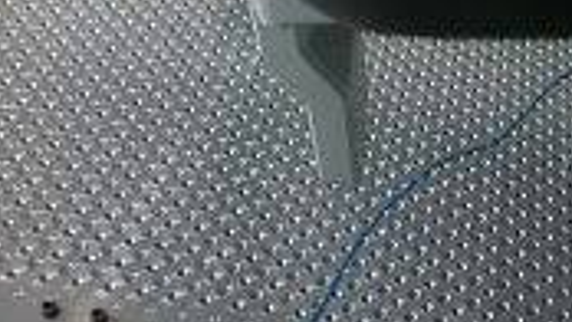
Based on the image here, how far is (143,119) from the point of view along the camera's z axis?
78.1 centimetres

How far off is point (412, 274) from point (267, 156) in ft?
0.50

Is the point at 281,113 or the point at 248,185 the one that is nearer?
the point at 248,185

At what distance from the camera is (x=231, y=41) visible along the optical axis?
86.0 centimetres

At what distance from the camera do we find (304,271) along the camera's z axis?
2.204 ft

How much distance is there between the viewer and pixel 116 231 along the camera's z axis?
0.70 metres

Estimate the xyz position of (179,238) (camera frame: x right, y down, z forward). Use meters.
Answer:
(-0.070, 0.051, 0.692)

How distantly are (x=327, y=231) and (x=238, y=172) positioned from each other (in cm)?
8.5

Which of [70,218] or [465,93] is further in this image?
[465,93]

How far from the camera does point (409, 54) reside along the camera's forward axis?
85.5 cm

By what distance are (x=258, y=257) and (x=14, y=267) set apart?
15.0 centimetres

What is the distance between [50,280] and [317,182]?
7.49 inches

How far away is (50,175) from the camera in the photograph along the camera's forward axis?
0.73 metres

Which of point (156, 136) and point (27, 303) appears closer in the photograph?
point (27, 303)

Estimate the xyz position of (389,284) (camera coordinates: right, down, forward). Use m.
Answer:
(0.068, 0.082, 0.665)

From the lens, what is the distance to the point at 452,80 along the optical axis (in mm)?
832

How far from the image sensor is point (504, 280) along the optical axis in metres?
0.67

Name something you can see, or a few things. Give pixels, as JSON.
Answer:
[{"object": "blue cable", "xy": [376, 225]}]
